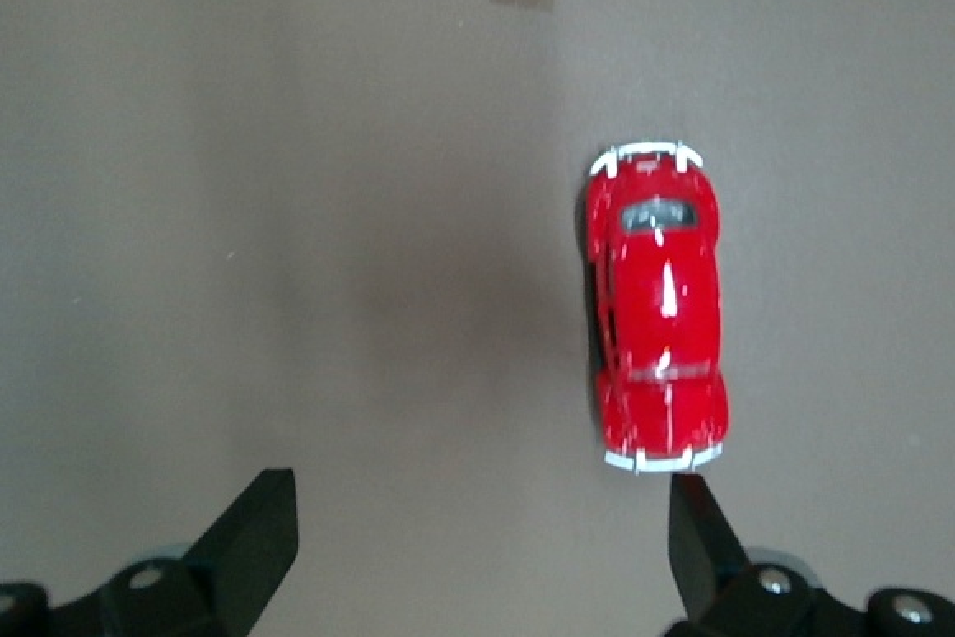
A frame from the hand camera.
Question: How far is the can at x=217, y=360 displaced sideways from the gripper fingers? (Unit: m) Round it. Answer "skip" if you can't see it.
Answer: skip

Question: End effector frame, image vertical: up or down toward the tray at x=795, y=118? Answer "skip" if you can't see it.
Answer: skip

